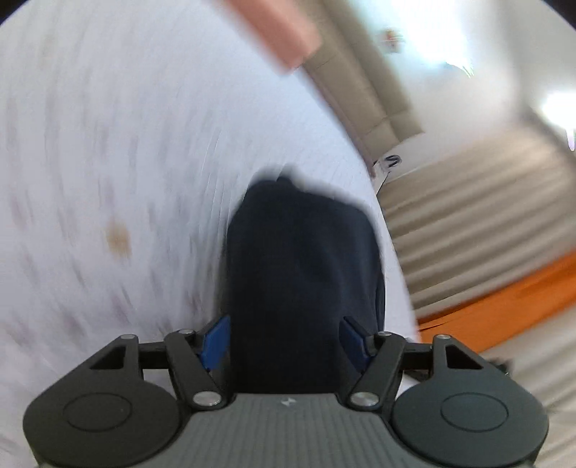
What depth does the camera see the spot at pixel (306,156) at?
(A) 0.1 meters
(B) 0.6 meters
(C) 0.3 meters
-> B
Find the depth of the spot at pixel (418,323).
(A) 4.7 meters
(B) 1.7 meters
(C) 1.0 meters
(D) 2.8 meters
-> B
Please report the distance between the lens and the spot at pixel (417,270).
(A) 1.8 meters
(B) 0.9 meters
-> A
How much is the distance from the spot at pixel (417,270) to the spot at pixel (376,189)?
(A) 0.5 meters
(B) 0.9 meters
(C) 1.4 meters
-> B
